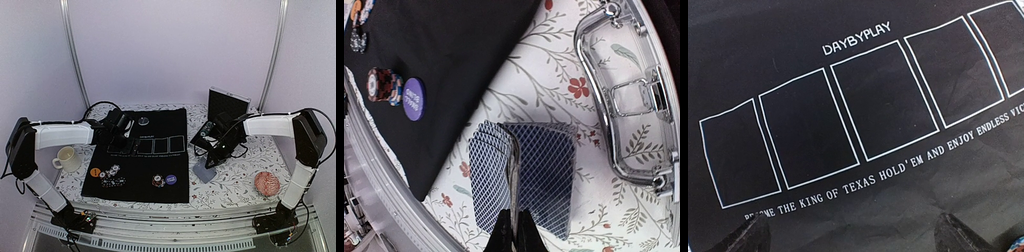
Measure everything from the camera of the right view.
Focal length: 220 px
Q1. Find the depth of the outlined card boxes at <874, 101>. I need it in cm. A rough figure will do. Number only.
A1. 19

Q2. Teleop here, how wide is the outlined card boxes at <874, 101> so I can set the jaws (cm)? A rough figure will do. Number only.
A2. 7

